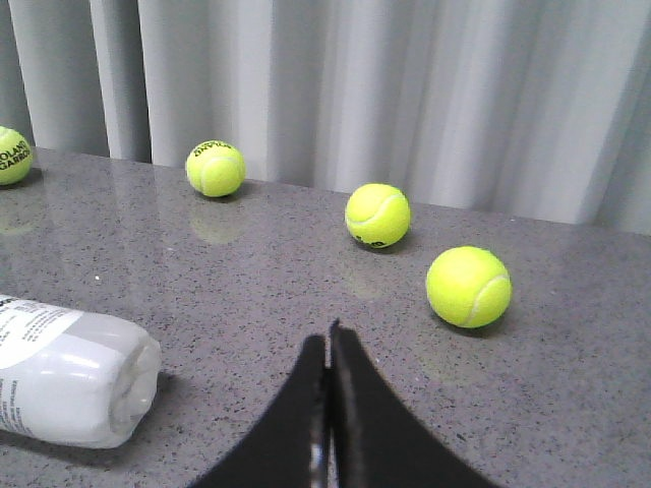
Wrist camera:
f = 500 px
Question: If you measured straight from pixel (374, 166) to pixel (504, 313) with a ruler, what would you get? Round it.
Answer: ~0.27 m

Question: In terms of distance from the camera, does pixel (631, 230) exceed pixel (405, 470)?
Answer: yes

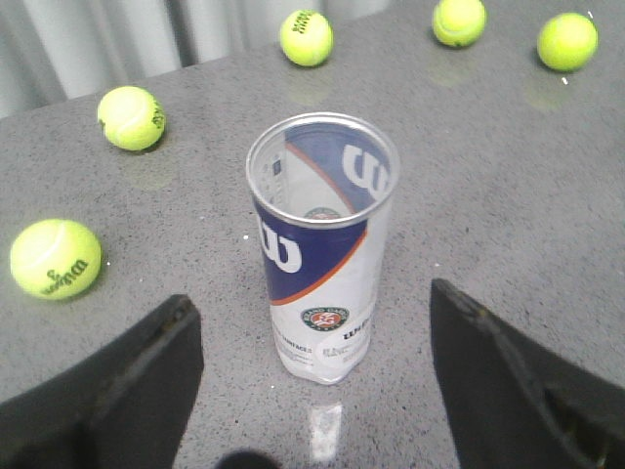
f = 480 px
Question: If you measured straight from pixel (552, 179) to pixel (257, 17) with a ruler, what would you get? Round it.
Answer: ~0.44 m

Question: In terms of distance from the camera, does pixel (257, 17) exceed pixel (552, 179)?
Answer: yes

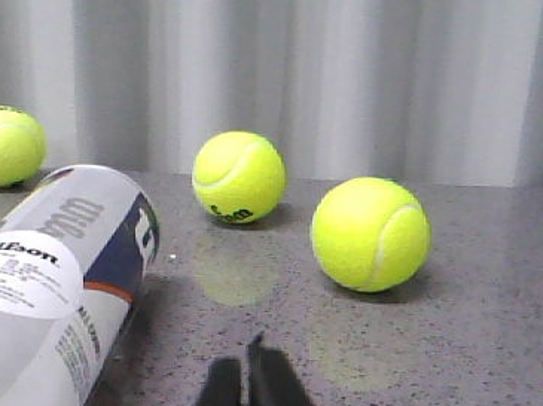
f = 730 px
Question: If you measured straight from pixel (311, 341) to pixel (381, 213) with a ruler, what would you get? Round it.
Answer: ~0.08 m

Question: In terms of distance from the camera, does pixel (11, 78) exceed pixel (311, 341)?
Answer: yes

